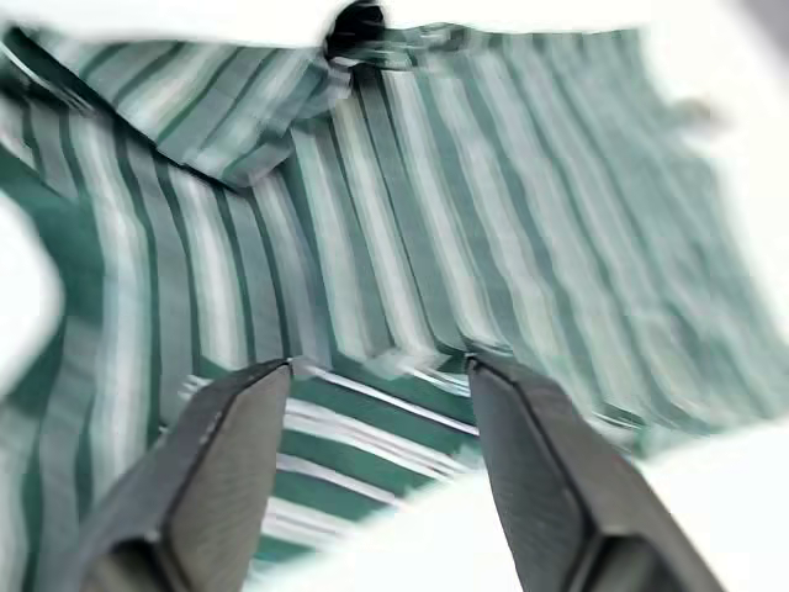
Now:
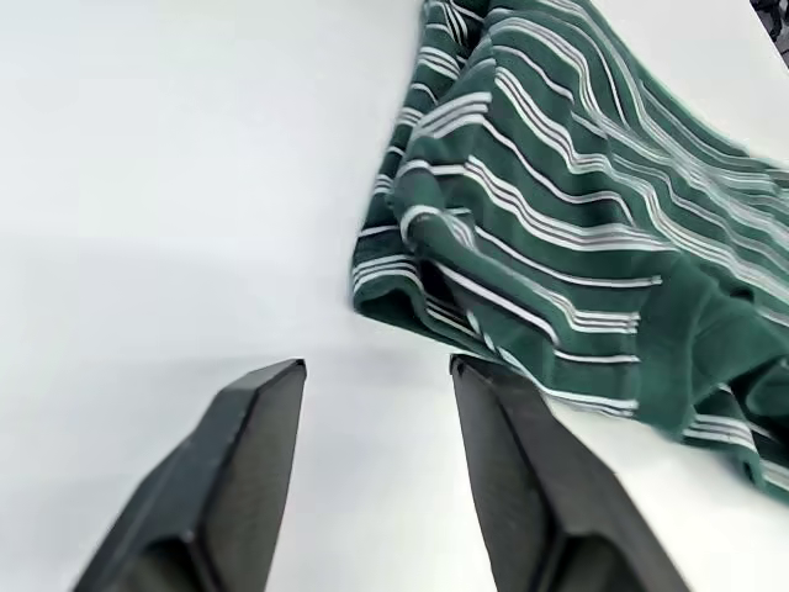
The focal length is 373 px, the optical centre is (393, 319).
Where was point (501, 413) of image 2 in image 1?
on the gripper
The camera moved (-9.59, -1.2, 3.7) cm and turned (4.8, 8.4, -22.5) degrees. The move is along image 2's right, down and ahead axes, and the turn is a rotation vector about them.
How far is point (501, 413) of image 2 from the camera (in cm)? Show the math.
Same point in image 1: it moves with the camera, so can't triangulate
Depth by eye ~ 6.9 cm
